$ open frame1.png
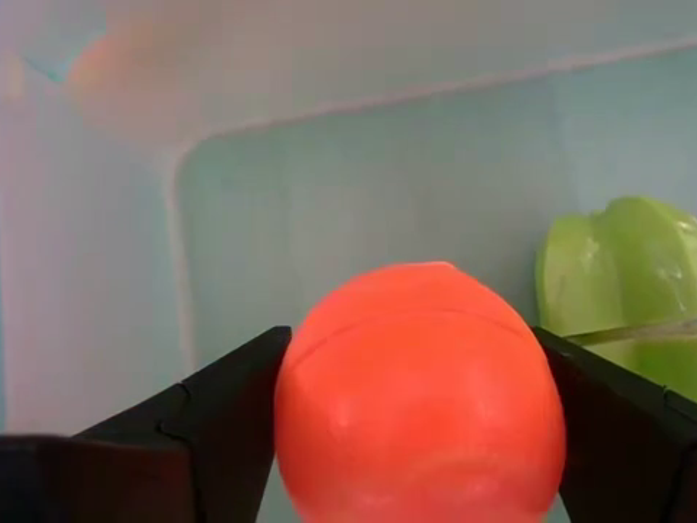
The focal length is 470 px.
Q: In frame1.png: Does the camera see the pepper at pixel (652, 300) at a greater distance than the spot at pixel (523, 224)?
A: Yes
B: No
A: B
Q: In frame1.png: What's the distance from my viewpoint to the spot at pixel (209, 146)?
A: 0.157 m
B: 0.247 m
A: A
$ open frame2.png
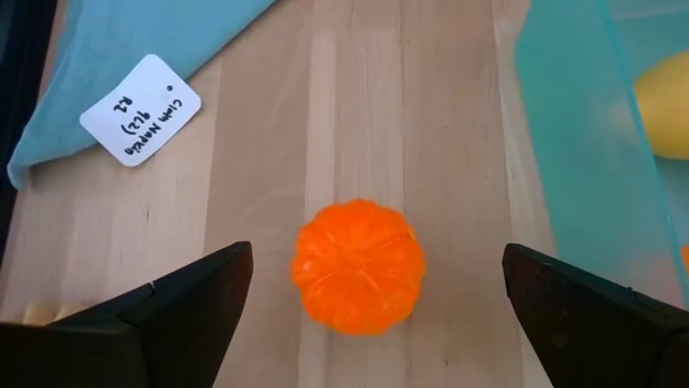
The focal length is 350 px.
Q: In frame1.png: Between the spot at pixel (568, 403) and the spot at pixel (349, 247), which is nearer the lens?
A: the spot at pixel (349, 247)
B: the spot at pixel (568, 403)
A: B
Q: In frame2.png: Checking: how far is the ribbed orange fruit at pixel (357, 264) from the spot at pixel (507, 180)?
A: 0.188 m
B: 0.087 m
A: B
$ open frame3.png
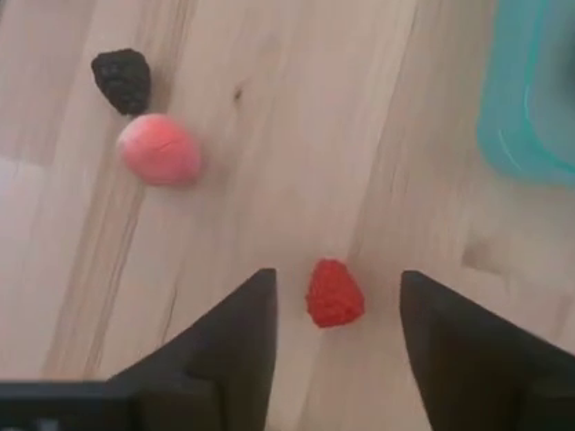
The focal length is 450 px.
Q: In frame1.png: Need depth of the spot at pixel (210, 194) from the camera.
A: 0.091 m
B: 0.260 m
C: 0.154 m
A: C
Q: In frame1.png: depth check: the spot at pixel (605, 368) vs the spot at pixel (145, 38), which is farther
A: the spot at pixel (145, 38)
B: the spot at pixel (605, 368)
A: A
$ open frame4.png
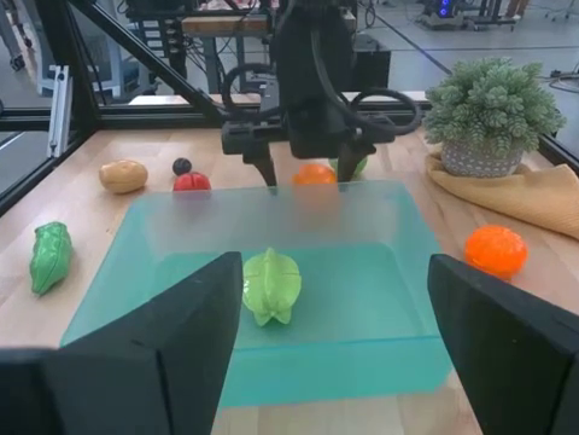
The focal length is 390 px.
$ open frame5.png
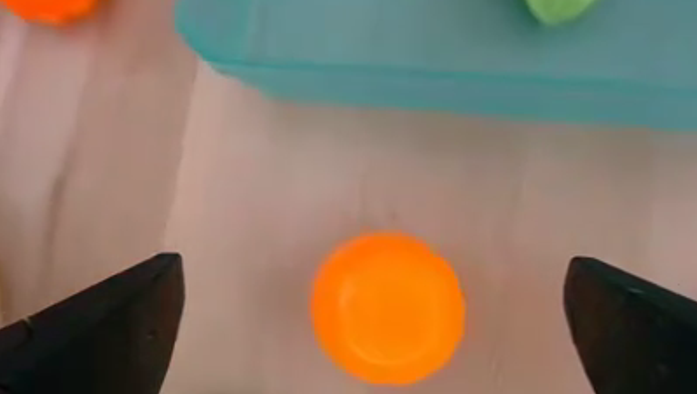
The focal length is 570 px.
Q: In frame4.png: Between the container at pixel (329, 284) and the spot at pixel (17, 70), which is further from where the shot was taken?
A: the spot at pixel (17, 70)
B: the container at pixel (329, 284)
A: A
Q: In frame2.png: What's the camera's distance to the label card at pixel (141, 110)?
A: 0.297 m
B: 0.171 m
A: B
